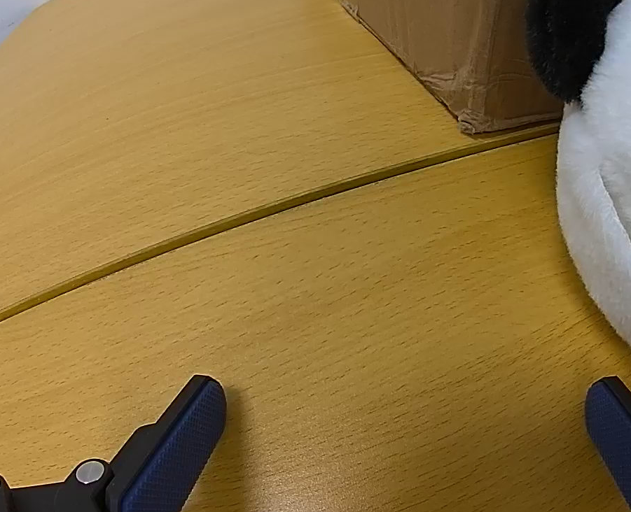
the camera and pixel <454, 26> less than 31 cm apart?
1. Yes
2. No
1.
I want to know how far pixel <597, 390> is from the camera.
1. 8.7 cm
2. 12.8 cm
1.
Pixel <204, 372> is how far from pixel <597, 390>?
1. 11.1 cm
2. 5.5 cm
1.
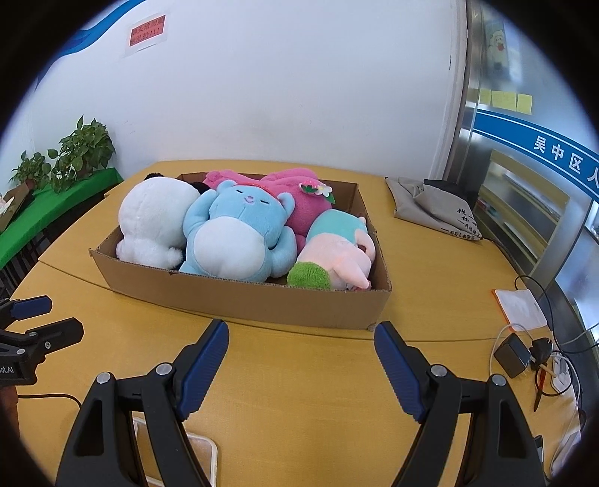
the camera and pixel <429, 292> less than 19 cm apart?
1. Yes
2. No
2.
I want to know how far pixel <198, 366> is from the camera.
1. 5.3 cm
2. 7.6 cm
2.
Pixel <423, 234> is how far from pixel <429, 292>?
1. 33.5 cm
2. 22.4 cm
3. 50.3 cm
2.
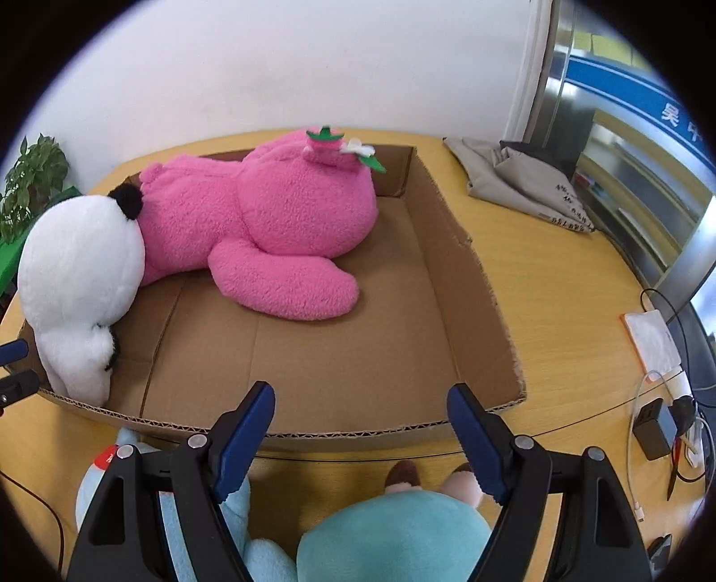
the camera and pixel <524, 199> less than 30 cm apart?
1. Yes
2. No
2.
I want to know how far pixel <330, 377> is from the camera.
1. 10.4 cm
2. 20.8 cm
2.
Pixel <524, 199> is how far from pixel <586, 296>?
1. 81.7 cm
2. 22.0 cm
3. 157.3 cm
4. 42.4 cm
2.
